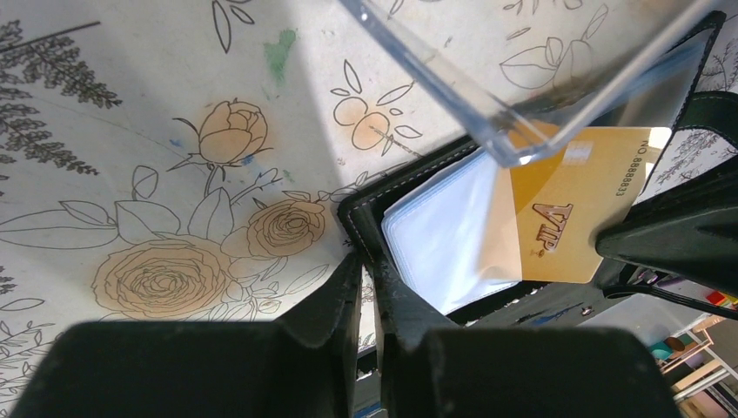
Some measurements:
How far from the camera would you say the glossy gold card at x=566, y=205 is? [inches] Close to 5.9 inches.
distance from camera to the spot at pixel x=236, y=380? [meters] It's 0.031 meters away.
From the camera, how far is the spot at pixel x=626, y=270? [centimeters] 29.1 centimeters.
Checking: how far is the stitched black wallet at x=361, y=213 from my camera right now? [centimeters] That's 12.9 centimeters.
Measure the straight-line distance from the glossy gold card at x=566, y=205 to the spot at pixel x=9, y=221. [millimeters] approx 176 millimeters
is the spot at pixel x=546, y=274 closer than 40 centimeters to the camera Yes
